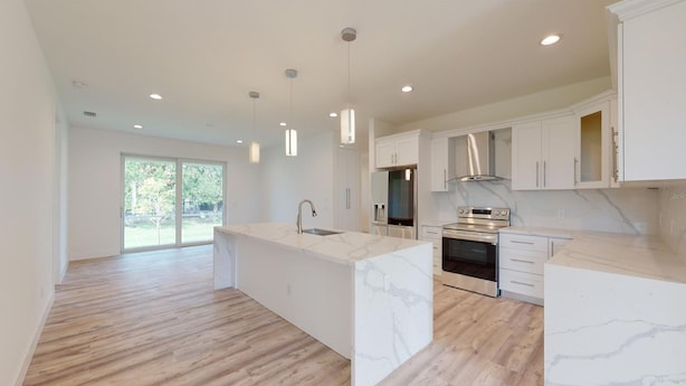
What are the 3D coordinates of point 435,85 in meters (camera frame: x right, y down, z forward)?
(1.14, -1.32, 3.33)

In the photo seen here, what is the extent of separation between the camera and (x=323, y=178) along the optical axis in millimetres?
5971

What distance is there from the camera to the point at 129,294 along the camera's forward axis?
3624mm

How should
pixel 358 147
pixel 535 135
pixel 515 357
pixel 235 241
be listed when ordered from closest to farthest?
1. pixel 515 357
2. pixel 535 135
3. pixel 235 241
4. pixel 358 147

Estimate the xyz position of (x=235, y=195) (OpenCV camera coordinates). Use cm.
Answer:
(-304, 7, 774)

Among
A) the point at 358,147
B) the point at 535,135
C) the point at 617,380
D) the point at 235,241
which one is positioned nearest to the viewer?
the point at 617,380

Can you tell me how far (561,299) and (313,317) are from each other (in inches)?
74.8

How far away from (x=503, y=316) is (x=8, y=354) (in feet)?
13.1

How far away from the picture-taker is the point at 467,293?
3494 mm

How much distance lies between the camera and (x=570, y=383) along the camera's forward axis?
5.22ft

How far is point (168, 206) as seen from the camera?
6697 millimetres

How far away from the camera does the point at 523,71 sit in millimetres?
2947

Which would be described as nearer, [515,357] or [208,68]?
[515,357]

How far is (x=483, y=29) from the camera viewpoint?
2.21 metres

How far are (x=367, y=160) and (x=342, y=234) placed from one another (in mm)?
5653

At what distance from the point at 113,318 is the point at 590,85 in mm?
6012

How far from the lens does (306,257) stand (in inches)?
101

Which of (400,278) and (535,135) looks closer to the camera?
(400,278)

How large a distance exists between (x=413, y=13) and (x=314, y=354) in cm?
278

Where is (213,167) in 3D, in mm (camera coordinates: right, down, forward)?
(-3506, -696, 7477)

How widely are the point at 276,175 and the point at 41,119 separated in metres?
4.86

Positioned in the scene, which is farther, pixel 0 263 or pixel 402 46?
pixel 402 46

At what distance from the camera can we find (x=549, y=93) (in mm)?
3513
